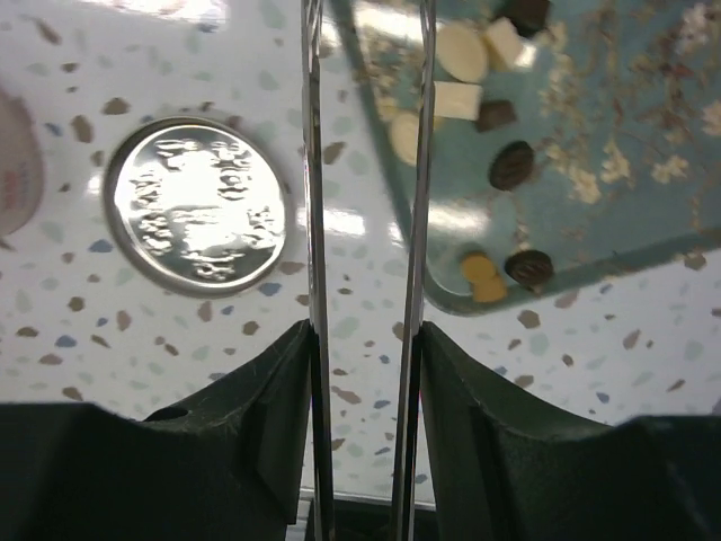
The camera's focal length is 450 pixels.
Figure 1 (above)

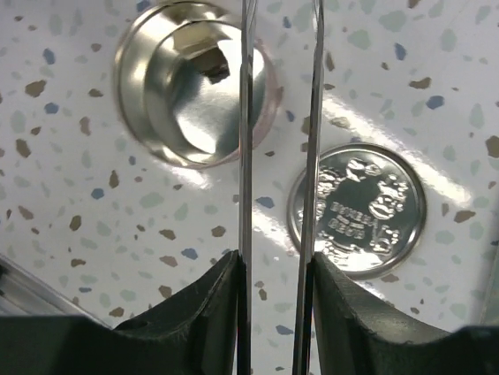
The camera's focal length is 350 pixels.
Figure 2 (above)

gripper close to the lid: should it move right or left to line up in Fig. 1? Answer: Left
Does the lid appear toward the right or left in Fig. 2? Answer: Right
